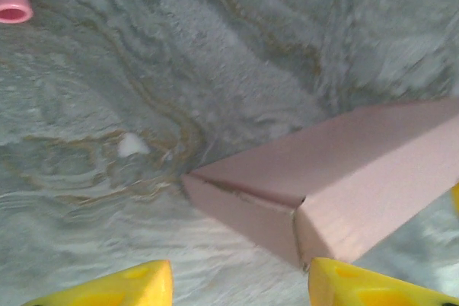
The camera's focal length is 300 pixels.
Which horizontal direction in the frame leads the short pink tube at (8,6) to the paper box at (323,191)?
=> Right
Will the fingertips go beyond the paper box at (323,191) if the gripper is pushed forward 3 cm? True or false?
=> False
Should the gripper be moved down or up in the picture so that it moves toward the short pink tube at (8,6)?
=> Up
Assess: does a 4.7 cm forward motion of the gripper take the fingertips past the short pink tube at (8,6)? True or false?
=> False
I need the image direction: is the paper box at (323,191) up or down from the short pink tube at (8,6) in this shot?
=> Down
